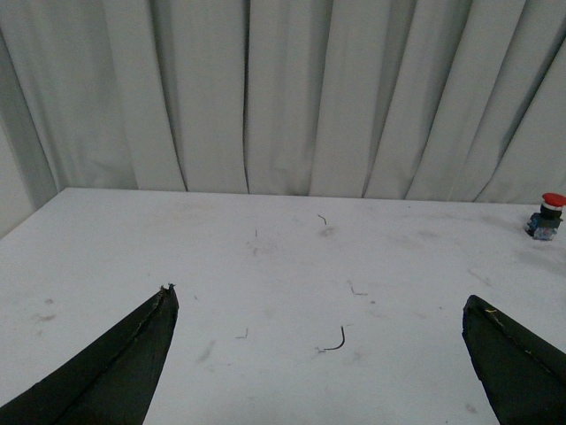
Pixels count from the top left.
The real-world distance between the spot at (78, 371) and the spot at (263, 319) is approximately 37.3 cm.
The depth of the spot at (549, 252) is 57.1 cm.
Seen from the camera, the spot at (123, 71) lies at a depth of 54.9 cm.
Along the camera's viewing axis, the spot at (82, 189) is 70.4 cm out.
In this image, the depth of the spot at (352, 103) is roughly 57.1 cm.
